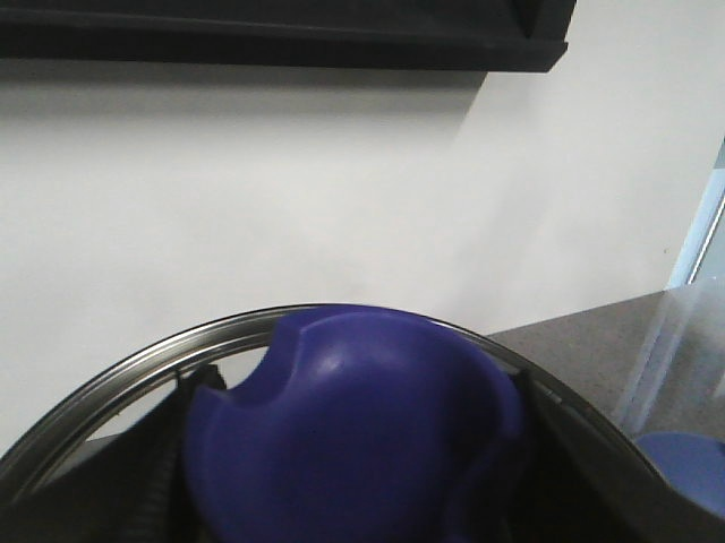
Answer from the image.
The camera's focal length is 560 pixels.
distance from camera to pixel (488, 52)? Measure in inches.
15.0 in
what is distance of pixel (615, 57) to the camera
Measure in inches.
21.2 in
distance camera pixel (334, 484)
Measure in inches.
3.9 in
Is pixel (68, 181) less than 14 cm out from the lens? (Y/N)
N
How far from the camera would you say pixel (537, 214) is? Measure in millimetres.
581 mm
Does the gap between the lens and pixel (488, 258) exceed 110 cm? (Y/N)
N
